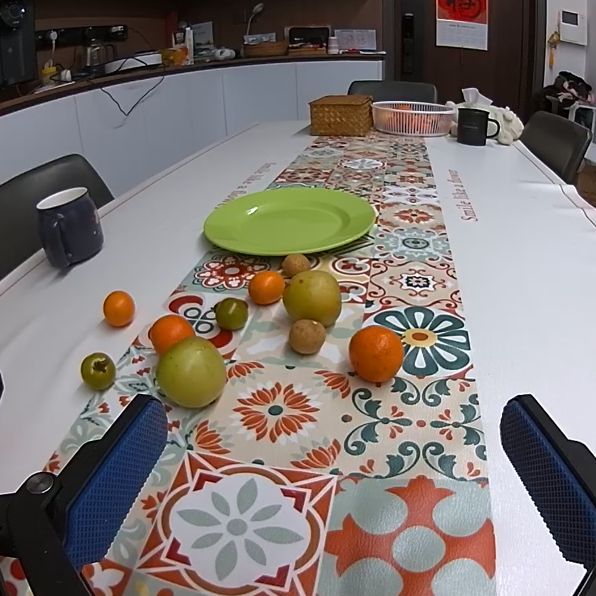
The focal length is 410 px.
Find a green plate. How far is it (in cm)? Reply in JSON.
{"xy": [294, 219], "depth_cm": 54.4}
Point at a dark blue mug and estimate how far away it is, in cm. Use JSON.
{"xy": [71, 231], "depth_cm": 43.4}
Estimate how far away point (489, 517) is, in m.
0.187
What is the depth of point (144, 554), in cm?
16.6
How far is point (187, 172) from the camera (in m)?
0.806
